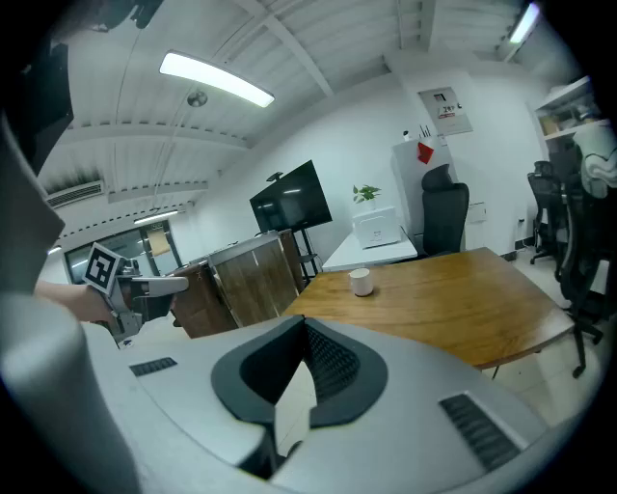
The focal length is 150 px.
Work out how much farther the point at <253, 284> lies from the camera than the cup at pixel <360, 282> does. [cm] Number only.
54.3
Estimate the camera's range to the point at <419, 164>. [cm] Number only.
97.2
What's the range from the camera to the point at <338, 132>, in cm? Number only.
167.2
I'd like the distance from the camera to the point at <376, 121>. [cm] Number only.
139.7
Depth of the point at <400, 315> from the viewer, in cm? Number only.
39.3
